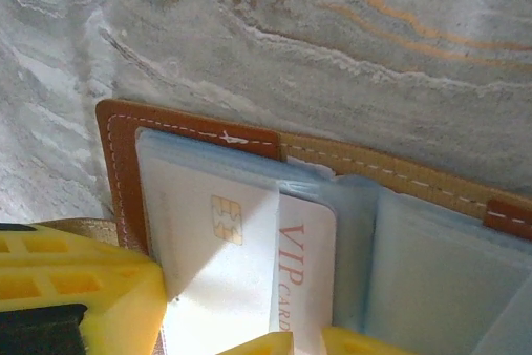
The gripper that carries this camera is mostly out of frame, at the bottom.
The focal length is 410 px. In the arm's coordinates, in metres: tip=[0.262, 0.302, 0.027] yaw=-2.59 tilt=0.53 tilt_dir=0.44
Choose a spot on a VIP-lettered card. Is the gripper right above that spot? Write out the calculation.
VIP-lettered card: at (306, 267)
Where the gripper would land: (311, 342)
Offset right in the image ≈ -0.001 m
Offset up in the image ≈ 0.021 m
Image right, in the arm's axes = (cos(yaw), sin(yaw)) = (cos(-2.59), sin(-2.59)) = (-0.852, -0.524)
Image up, in the arm's axes = (-sin(yaw), cos(yaw)) = (0.524, -0.852)
Move = offset right * image right + offset up * image up = -0.001 * (-0.852, -0.524) + 0.021 * (0.524, -0.852) = (0.012, -0.017) m
New position = tip + move = (0.262, 0.302) + (0.012, -0.017) = (0.274, 0.285) m
Length of the move = sqrt(0.012^2 + (-0.017)^2) = 0.021 m
Lined up (within 0.02 m)? 0.021 >= 0.02, so no
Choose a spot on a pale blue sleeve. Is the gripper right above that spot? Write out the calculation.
Pale blue sleeve: at (356, 246)
Where the gripper would land: (311, 342)
Offset right in the image ≈ 0.010 m
Offset up in the image ≈ 0.027 m
Image right, in the arm's axes = (cos(yaw), sin(yaw)) = (cos(-2.59), sin(-2.59)) = (-0.852, -0.524)
Image up, in the arm's axes = (-sin(yaw), cos(yaw)) = (0.524, -0.852)
Move = offset right * image right + offset up * image up = 0.010 * (-0.852, -0.524) + 0.027 * (0.524, -0.852) = (0.006, -0.028) m
New position = tip + move = (0.262, 0.302) + (0.006, -0.028) = (0.268, 0.274) m
Length of the move = sqrt(0.006^2 + (-0.028)^2) = 0.029 m
Lined up (within 0.02 m)? 0.029 >= 0.02, so no
